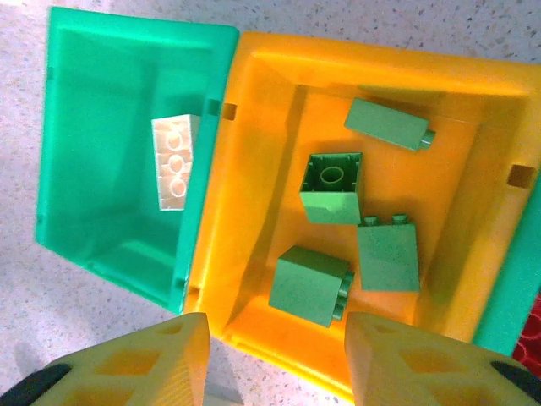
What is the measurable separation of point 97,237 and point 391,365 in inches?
9.40

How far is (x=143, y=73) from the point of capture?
0.24 metres

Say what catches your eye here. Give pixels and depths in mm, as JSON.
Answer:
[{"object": "yellow bin", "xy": [254, 128], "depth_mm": 158}, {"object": "cream lego", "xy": [173, 161], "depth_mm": 228}]

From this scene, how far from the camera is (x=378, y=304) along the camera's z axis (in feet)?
0.67

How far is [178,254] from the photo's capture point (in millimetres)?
167

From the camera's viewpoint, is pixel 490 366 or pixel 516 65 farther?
pixel 516 65

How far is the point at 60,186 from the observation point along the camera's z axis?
20.7cm

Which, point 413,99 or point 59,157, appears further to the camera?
point 59,157

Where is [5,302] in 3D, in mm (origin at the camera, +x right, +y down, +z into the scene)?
(-302, 109, 372)

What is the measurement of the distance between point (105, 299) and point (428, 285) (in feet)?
0.91

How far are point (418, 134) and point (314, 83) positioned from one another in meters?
0.06

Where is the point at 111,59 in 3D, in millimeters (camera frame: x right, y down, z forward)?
(-103, -94, 211)

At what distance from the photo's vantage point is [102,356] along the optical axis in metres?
0.07

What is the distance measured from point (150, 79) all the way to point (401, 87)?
0.19m

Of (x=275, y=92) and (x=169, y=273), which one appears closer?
(x=275, y=92)

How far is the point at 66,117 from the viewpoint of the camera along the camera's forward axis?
0.20 meters

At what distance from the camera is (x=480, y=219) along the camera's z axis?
11.9 cm

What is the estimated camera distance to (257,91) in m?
0.15
